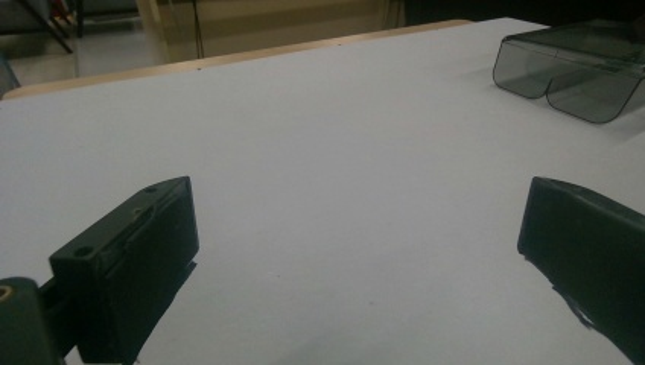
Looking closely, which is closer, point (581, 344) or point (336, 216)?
point (581, 344)

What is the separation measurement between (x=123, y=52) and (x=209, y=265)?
2491 mm

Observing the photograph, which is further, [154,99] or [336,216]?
[154,99]

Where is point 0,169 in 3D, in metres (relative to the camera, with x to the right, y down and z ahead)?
(-0.223, -0.009, 0.227)

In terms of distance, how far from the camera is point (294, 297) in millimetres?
151

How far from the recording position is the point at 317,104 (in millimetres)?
321

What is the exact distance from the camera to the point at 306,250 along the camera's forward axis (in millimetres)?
174

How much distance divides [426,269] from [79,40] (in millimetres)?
3070

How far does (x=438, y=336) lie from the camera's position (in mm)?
137

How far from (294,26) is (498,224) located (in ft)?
4.829

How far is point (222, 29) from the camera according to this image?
1.345 m

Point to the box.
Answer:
(578, 69)

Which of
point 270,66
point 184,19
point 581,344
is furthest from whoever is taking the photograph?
point 184,19

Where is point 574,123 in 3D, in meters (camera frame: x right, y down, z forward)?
(0.230, -0.054, 0.299)

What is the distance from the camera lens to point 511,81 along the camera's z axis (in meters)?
0.346

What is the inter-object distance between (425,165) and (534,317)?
0.122 m

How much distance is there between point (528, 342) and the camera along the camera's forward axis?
0.136 m

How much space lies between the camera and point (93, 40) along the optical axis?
239.8cm
